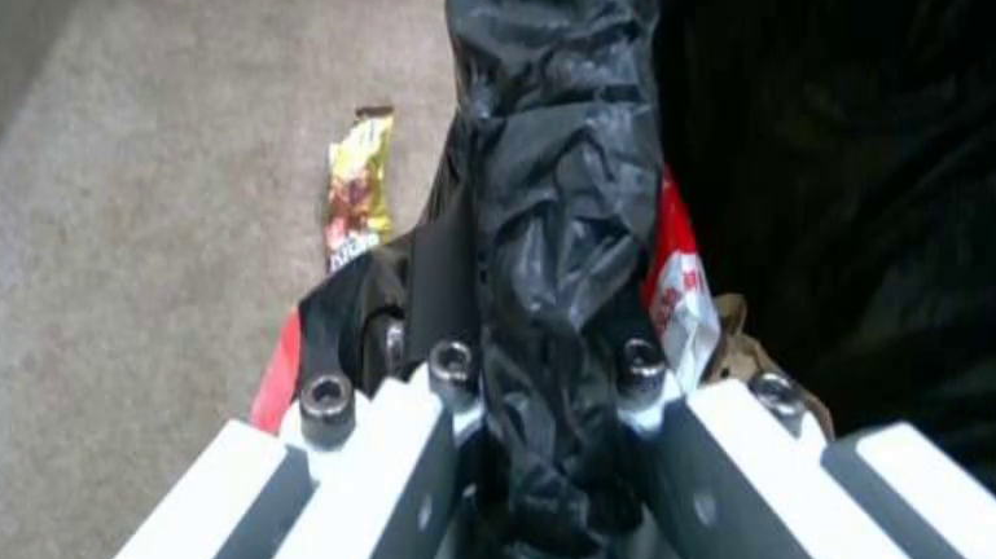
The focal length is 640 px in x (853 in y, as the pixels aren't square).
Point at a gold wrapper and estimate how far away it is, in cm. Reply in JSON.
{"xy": [360, 189], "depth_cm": 70.1}
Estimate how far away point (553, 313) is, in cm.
9.4
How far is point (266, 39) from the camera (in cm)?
85.3
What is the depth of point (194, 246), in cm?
63.6
